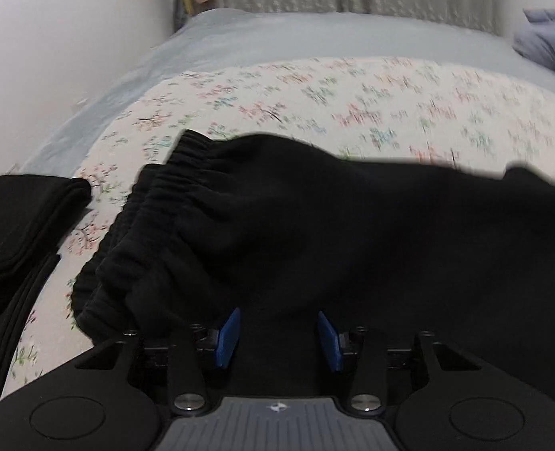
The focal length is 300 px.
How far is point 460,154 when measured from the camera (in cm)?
24.5

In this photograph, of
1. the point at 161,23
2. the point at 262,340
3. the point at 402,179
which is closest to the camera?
the point at 262,340

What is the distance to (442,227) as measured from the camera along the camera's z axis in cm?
15.7

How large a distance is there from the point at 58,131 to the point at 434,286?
0.559 meters

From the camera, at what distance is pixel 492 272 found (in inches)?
5.48

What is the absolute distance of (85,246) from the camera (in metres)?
0.214

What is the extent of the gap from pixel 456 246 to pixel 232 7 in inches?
90.68

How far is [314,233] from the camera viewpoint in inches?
6.11

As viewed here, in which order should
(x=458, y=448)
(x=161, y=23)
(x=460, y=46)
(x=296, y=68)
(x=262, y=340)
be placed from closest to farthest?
(x=458, y=448), (x=262, y=340), (x=296, y=68), (x=460, y=46), (x=161, y=23)

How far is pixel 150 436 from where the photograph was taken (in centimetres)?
4.4

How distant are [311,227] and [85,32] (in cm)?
162.5

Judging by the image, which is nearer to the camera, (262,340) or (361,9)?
(262,340)

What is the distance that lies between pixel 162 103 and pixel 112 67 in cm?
133.8

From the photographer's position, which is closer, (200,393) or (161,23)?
(200,393)

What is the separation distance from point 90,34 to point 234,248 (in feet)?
5.357

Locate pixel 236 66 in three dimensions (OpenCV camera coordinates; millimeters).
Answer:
(-73, -283, 471)

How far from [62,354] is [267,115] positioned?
300 mm

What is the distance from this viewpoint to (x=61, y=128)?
15.49 inches

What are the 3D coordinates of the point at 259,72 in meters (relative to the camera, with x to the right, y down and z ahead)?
(-0.028, -0.238, 0.418)

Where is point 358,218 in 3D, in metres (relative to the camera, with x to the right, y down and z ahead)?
(0.044, -0.004, 0.157)

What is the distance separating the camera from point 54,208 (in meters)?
0.218

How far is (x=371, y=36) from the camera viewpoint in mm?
592

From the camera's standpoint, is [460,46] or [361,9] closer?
[460,46]
